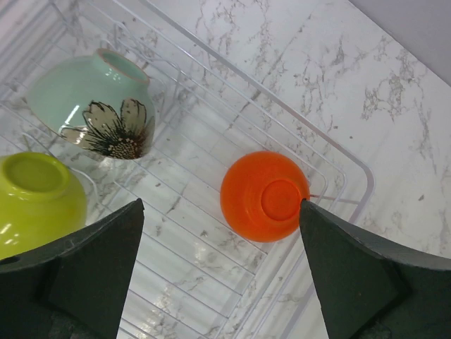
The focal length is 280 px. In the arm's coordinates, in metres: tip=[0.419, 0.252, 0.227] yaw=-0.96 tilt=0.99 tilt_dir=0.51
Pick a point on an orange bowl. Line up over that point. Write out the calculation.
Orange bowl: at (265, 186)
Going straight down, the gripper lands at: (196, 205)
Error right in the picture ≈ 0.065 m
Error up in the picture ≈ 0.020 m
Picture right, in the arm's axes = (cos(yaw), sin(yaw)) = (cos(-0.96), sin(-0.96)) = (0.574, -0.819)
Picture up, in the arm's axes = (-sin(yaw), cos(yaw)) = (0.819, 0.574)
Move = error right × picture right + error up × picture up = 0.065 × (0.574, -0.819) + 0.020 × (0.819, 0.574) = (0.054, -0.042) m
Goal = tip + move = (0.419, 0.252) + (0.054, -0.042) = (0.473, 0.210) m
Distance to move = √(0.054² + (-0.042)²) = 0.068 m
Lined up already (within 0.02 m)? 0.068 ≥ 0.02, so no
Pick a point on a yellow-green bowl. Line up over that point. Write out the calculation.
Yellow-green bowl: at (43, 198)
Going straight down, the gripper lands at: (196, 205)
Error right in the picture ≈ -0.131 m
Error up in the picture ≈ 0.008 m
Picture right, in the arm's axes = (cos(yaw), sin(yaw)) = (cos(-0.96), sin(-0.96)) = (0.574, -0.819)
Picture up, in the arm's axes = (-sin(yaw), cos(yaw)) = (0.819, 0.574)
Move = error right × picture right + error up × picture up = -0.131 × (0.574, -0.819) + 0.008 × (0.819, 0.574) = (-0.069, 0.112) m
Goal = tip + move = (0.419, 0.252) + (-0.069, 0.112) = (0.350, 0.364) m
Distance to move = √((-0.069)² + 0.112²) = 0.132 m
Lined up already (within 0.02 m)? 0.132 ≥ 0.02, so no
